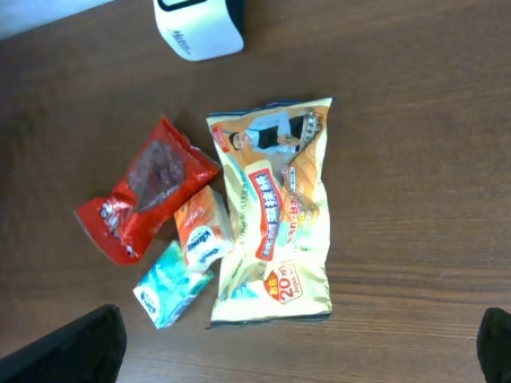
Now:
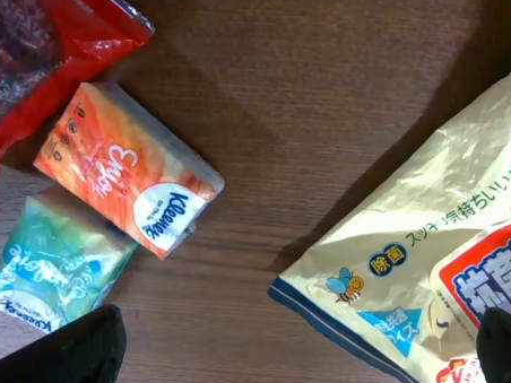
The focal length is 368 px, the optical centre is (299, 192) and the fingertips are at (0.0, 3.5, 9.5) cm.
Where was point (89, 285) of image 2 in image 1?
[181, 291]
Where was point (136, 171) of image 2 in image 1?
[200, 218]
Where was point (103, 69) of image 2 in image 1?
[201, 184]
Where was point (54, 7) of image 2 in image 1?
[186, 162]
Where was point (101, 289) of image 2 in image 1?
[185, 293]
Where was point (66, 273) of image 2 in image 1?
[173, 283]
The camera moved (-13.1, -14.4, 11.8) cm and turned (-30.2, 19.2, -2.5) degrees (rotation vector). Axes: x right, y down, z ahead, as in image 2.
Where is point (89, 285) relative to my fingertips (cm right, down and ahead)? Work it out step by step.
In image 1: (181, 291)
Lens distortion: small
Without the rotation = (181, 291) rotated by (30.2, -19.2, 2.5) degrees = (18, 81)
Shift in y = 81 − 285 = -204 px
Pixels from centre = 81 − 192 = -111 px
Depth = (focal length × move down − pixels from centre × move ahead) ÷ shift = (368 × (-14.4) − (-111) × 11.8) ÷ (-204) = (-5299.2 − (-1309.8)) ÷ (-204) = -3989.4 ÷ (-204) = 19.6 cm
Right of the camera = (x − centre x) × depth ÷ focal length = (89 − 299) × 19.6 ÷ 368 = -11.2 cm
Down from the camera = (y − centre y) × depth ÷ focal length = (285 − 192) × 19.6 ÷ 368 = 5.0 cm
From the fingertips = (right, down, depth) − fingertips = (-11.2, 5.0, 19.6) − (0.0, 3.5, 9.5) = (-11.2, 1.5, 10.1) cm
Would closing now pinch that exact spot? no
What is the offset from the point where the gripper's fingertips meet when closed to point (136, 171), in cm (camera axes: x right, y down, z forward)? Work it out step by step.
In image 1: (200, 218)
Lens distortion: small
Without the rotation = (200, 218) rotated by (30.2, -19.2, 2.5) degrees = (24, -15)
Shift in y = -15 − 171 = -186 px
Pixels from centre = -15 − 192 = -207 px
Depth = (focal length × move down − pixels from centre × move ahead) ÷ shift = (368 × (-14.4) − (-207) × 11.8) ÷ (-186) = (-5299.2 − (-2442.6)) ÷ (-186) = -2856.6 ÷ (-186) = 15.4 cm
Right of the camera = (x − centre x) × depth ÷ focal length = (136 − 299) × 15.4 ÷ 368 = -6.8 cm
Down from the camera = (y − centre y) × depth ÷ focal length = (171 − 192) × 15.4 ÷ 368 = -0.9 cm
From the fingertips = (right, down, depth) − fingertips = (-6.8, -0.9, 15.4) − (0.0, 3.5, 9.5) = (-6.8, -4.4, 5.9) cm
Would closing now pinch that exact spot? no
